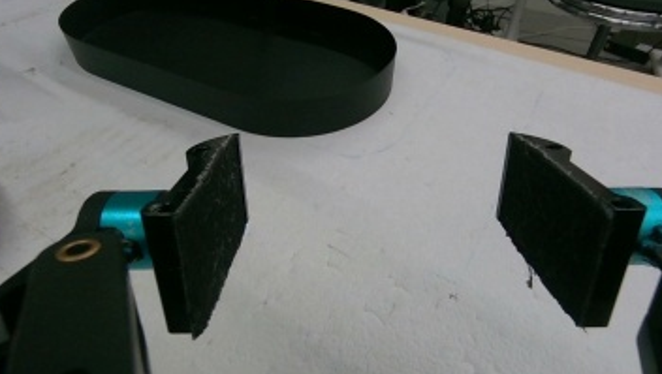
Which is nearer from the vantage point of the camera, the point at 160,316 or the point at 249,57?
the point at 160,316

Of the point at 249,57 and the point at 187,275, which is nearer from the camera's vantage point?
the point at 187,275

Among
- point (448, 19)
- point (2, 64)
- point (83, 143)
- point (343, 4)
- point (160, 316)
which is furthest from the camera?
point (448, 19)

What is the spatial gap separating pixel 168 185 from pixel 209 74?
0.13 m

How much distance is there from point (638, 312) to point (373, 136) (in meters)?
0.17

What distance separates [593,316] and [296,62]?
30.7 cm

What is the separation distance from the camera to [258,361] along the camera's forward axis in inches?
6.60

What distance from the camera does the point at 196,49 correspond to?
14.22 inches

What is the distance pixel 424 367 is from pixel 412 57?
0.880 feet

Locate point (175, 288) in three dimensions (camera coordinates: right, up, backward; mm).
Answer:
(-30, -19, -79)

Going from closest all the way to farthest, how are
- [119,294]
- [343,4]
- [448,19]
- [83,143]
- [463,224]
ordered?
[119,294], [463,224], [83,143], [343,4], [448,19]

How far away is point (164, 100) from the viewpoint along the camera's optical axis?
0.985 feet

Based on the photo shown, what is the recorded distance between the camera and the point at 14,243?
0.21 m

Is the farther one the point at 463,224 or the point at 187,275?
the point at 463,224

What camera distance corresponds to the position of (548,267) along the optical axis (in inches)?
3.56

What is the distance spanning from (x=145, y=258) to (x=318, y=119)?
194 millimetres

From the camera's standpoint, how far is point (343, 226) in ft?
0.72

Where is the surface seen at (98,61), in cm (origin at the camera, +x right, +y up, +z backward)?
(-17.6, 9.6, -31.2)

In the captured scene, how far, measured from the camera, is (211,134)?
27.5 centimetres

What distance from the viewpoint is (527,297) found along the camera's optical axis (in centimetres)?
18.7

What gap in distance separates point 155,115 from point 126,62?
0.146 ft

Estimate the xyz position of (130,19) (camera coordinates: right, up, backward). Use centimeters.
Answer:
(-19.7, 16.5, -40.3)

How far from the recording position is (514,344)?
172mm
